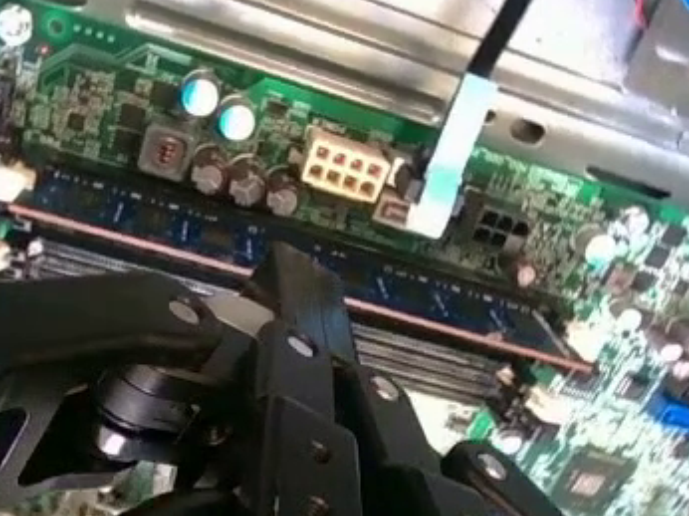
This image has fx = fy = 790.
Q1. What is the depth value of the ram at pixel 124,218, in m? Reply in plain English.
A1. The z-distance from the camera to the ram at pixel 124,218 is 0.167 metres.

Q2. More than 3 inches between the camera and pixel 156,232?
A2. yes

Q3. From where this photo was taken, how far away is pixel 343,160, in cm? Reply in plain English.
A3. Measured from the camera, pixel 343,160 is 18.2 centimetres away.

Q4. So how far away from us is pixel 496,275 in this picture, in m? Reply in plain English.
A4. Along the camera's viewing axis, pixel 496,275 is 0.211 metres out.

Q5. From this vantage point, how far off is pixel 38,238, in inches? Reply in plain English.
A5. In camera coordinates, pixel 38,238 has a depth of 7.1 inches.

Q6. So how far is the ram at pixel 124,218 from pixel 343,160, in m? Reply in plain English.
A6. The distance of the ram at pixel 124,218 from pixel 343,160 is about 0.051 metres.

